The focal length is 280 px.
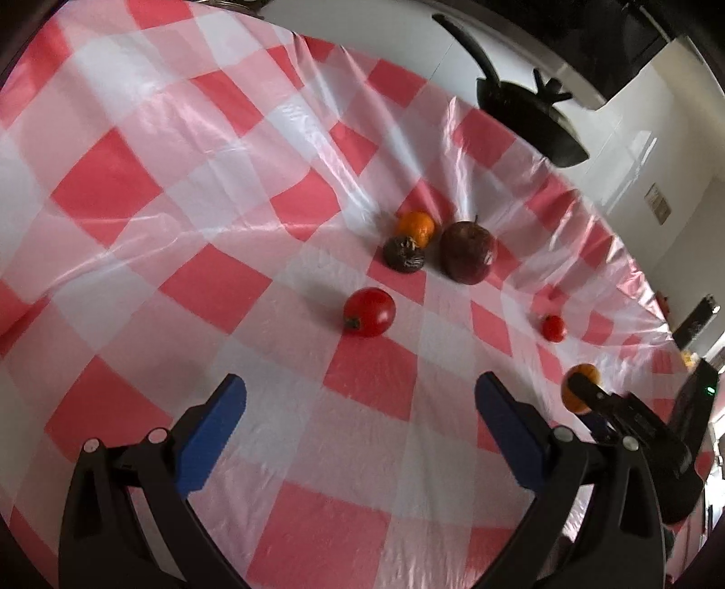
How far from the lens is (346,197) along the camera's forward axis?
0.257 meters

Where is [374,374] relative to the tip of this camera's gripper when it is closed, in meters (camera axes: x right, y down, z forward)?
(0.008, 0.012, 0.038)

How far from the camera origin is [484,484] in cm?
13.9

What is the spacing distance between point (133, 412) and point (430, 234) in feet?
0.938

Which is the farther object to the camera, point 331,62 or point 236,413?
point 331,62

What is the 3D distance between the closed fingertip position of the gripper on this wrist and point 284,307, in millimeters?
70

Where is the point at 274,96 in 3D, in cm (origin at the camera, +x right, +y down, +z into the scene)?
(-7.0, -16.1, 17.3)

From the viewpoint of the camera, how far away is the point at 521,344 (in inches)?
10.92

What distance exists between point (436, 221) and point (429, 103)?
13.6 centimetres

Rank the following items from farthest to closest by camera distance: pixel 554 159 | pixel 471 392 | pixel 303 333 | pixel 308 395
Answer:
1. pixel 554 159
2. pixel 471 392
3. pixel 303 333
4. pixel 308 395

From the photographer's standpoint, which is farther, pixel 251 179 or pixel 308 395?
pixel 251 179

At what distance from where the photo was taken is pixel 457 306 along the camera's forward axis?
265 millimetres

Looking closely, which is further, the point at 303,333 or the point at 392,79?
the point at 392,79

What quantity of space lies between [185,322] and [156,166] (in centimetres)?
9.2

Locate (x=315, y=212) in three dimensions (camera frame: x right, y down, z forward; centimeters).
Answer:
(-4.0, -7.4, 23.2)

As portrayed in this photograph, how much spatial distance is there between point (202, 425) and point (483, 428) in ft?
0.591

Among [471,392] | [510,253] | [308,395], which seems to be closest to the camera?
[308,395]

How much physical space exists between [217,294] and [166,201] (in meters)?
0.069

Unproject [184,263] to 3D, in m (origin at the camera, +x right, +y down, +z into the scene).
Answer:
(-0.117, -0.023, 0.157)

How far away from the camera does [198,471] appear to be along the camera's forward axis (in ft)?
0.200

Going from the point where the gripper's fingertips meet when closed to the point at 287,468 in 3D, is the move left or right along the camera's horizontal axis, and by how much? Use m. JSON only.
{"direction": "left", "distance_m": 0.034}

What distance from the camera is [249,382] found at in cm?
13.0

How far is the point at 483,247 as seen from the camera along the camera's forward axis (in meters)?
0.262

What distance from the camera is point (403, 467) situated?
0.131 metres

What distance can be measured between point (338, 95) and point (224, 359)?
286mm

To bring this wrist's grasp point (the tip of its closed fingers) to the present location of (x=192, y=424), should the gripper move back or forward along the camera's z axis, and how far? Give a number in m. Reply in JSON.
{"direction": "back", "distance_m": 0.062}

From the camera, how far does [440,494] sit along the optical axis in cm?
12.6
